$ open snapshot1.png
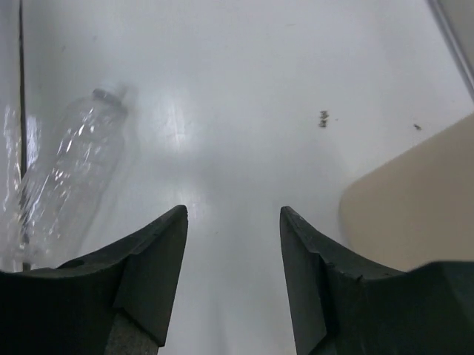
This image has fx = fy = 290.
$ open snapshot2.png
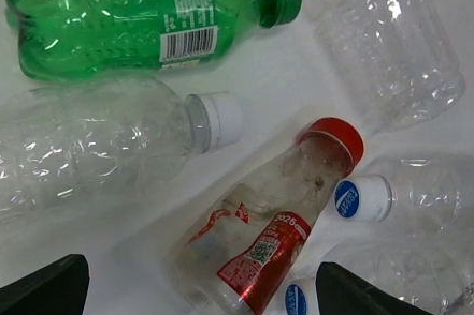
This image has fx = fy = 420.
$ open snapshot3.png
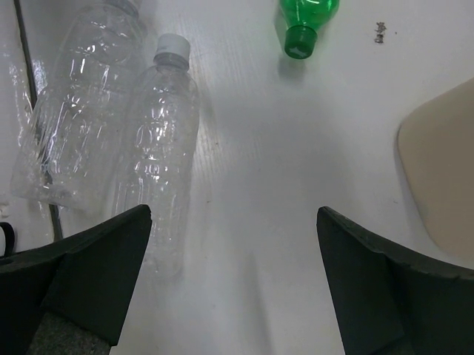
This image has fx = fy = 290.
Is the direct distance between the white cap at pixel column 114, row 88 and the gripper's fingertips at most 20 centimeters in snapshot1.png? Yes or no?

no

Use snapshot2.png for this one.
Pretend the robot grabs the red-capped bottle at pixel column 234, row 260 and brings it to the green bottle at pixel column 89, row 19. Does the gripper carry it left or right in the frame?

left

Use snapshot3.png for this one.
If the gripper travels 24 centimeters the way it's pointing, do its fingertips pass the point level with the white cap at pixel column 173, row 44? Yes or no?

yes

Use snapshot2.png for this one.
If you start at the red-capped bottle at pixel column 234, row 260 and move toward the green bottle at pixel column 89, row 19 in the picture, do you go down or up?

up

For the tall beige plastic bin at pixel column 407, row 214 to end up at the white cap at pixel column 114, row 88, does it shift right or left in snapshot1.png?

left

